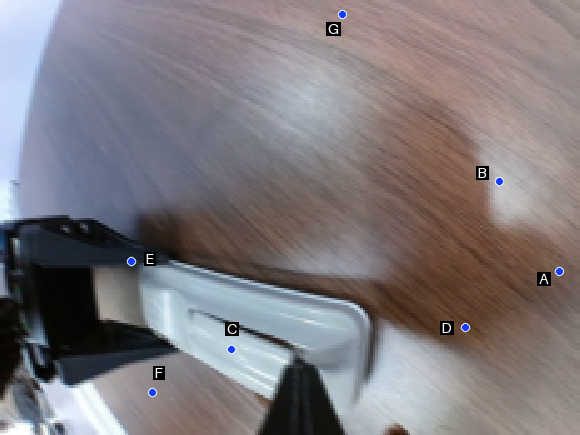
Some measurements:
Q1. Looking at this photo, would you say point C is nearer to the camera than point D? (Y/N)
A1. N

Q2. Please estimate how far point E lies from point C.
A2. Around 72 mm

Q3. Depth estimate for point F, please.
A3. Around 204 mm

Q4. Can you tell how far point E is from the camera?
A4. Around 145 mm

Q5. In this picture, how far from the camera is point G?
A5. Around 109 mm

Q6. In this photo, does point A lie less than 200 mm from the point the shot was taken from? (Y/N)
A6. Y

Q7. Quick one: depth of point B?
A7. Around 88 mm

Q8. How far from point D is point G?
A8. Around 133 mm

